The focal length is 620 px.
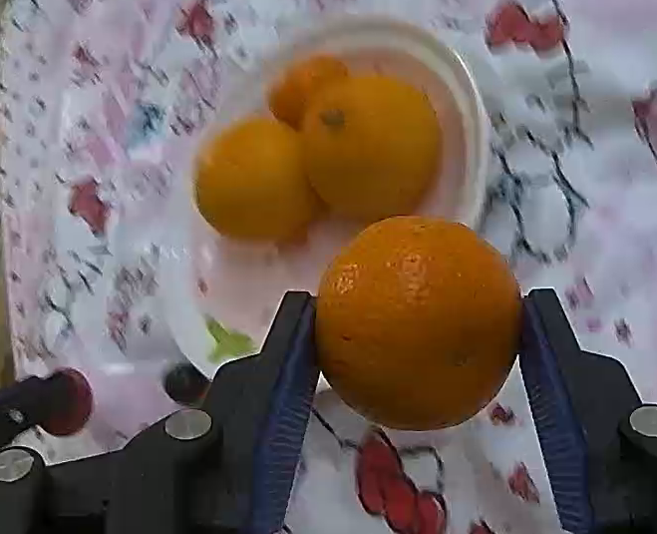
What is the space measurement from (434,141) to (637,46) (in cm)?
9.4

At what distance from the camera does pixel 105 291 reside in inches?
15.42

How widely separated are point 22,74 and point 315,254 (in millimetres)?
408

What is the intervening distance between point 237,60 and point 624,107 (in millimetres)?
248

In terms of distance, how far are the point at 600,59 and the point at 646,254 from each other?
0.267 feet

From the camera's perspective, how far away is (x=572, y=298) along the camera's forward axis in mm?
204

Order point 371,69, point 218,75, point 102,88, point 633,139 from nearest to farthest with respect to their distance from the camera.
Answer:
point 633,139
point 371,69
point 218,75
point 102,88

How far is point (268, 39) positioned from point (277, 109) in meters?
0.07

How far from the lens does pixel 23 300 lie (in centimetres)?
52.1

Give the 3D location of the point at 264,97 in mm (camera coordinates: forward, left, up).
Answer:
(343, 38, 96)

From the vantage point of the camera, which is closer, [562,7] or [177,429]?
[177,429]

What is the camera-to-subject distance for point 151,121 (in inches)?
16.31

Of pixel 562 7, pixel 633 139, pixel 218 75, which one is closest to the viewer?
pixel 633 139

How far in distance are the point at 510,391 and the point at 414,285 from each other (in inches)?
4.57

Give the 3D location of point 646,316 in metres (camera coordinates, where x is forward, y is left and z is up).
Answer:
(0.191, -0.107, -0.021)

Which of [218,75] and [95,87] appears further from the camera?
[95,87]

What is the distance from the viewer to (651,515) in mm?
63

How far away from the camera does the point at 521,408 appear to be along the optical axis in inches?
7.94

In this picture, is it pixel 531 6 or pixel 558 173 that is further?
pixel 531 6

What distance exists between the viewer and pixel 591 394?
85mm

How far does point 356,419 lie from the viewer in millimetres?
259

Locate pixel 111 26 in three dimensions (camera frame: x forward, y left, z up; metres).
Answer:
(0.503, 0.203, 0.206)

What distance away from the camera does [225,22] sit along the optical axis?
15.56 inches
